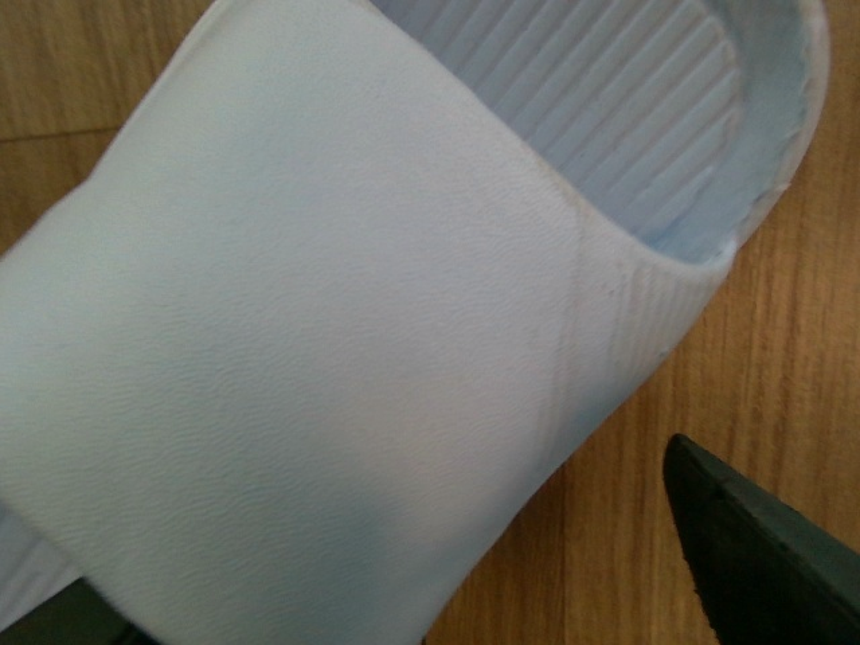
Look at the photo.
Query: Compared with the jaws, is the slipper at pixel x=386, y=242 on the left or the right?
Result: Left
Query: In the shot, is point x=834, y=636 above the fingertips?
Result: No
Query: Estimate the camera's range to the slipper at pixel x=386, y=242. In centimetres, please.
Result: 6.4 centimeters
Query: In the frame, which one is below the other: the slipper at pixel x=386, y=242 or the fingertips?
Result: The fingertips
